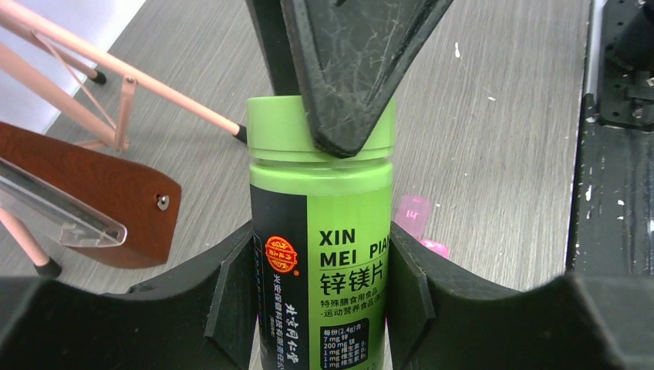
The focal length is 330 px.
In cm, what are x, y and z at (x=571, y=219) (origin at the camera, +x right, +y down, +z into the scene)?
(25.1, 3.5, 33.9)

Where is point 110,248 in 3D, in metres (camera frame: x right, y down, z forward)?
(-0.220, 0.064, 0.336)

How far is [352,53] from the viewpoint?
0.263 ft

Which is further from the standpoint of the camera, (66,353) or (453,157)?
(453,157)

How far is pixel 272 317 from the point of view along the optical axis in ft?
0.358

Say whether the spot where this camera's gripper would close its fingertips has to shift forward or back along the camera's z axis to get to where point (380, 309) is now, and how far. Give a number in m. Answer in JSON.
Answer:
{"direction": "back", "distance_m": 0.036}

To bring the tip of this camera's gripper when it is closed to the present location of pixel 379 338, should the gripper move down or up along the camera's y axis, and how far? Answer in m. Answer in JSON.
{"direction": "down", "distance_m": 0.036}

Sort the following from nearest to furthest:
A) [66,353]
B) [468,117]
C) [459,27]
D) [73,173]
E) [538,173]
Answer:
[66,353]
[73,173]
[538,173]
[468,117]
[459,27]

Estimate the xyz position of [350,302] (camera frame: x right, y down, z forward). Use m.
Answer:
(0.007, 0.036, 0.104)

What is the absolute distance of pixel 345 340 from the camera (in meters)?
0.106

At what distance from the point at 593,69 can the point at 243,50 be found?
471mm

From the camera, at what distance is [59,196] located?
27.9 cm

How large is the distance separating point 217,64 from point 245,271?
471 millimetres

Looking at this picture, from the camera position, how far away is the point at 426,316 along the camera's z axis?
7.8cm

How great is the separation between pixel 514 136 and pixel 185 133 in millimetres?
420

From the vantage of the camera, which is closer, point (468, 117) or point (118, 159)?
point (118, 159)

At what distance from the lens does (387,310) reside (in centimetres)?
12.3

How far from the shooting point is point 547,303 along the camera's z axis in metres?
0.041

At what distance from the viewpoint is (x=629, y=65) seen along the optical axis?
37.9 centimetres

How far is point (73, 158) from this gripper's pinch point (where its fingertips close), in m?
0.262

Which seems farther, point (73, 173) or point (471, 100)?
point (471, 100)

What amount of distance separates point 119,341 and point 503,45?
519 millimetres

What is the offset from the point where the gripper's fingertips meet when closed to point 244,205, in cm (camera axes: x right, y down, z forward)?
(-9.5, 0.5, 25.1)

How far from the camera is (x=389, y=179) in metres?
0.107

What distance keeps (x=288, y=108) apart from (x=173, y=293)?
0.178 ft

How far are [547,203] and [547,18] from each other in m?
0.275

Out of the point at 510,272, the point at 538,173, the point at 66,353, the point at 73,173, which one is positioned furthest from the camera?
the point at 538,173
